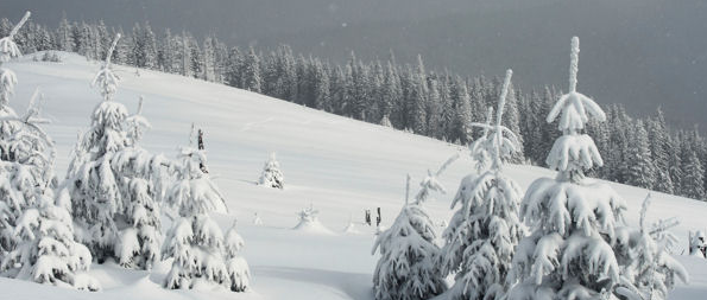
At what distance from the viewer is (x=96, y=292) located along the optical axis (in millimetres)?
10287

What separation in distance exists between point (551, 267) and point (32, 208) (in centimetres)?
948

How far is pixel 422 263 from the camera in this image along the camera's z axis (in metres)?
15.7

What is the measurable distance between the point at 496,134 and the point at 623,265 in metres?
5.51

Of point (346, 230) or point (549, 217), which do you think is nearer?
point (549, 217)

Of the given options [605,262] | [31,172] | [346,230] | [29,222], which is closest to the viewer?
[605,262]

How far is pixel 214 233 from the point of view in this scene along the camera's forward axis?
13335 millimetres

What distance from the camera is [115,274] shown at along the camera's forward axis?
45.9ft

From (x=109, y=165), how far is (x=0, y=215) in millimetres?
2682

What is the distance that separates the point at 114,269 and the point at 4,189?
3.38 metres

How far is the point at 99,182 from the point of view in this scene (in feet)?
45.6

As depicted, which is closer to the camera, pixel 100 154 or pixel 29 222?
pixel 29 222

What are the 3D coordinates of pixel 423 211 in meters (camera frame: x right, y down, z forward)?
(1.93, 1.71, 16.32)

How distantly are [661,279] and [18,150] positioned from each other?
44.1 feet

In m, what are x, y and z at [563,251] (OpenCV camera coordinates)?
(3.18, 1.55, 9.02)

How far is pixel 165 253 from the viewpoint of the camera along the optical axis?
43.0 feet

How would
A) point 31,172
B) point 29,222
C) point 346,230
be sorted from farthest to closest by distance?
point 346,230 > point 31,172 > point 29,222

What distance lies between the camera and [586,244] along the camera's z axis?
29.4ft

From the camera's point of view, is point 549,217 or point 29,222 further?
point 29,222

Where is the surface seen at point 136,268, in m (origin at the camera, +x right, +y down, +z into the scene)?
(-5.52, 3.02, 14.77)

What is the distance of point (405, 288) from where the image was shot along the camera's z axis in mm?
15599

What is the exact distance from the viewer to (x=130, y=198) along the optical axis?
14.4 meters

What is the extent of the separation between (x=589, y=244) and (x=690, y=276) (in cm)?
1302
